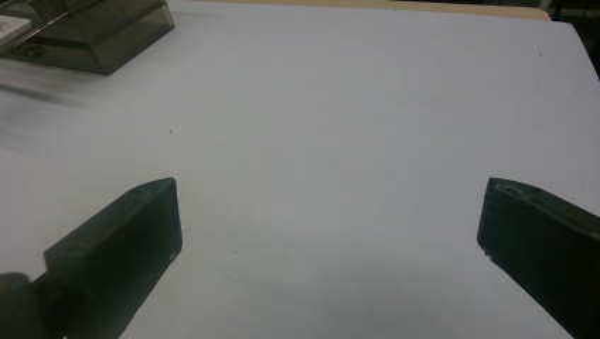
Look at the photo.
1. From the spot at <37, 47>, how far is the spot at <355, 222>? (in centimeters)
42.4 centimeters.
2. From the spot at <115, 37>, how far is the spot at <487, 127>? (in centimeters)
39.7 centimeters.
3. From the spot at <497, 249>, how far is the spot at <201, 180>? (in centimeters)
19.9 centimeters.
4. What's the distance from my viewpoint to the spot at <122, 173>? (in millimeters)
247 millimeters.
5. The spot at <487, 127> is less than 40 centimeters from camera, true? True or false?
True.
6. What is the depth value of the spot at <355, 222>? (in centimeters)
19.8 centimeters.
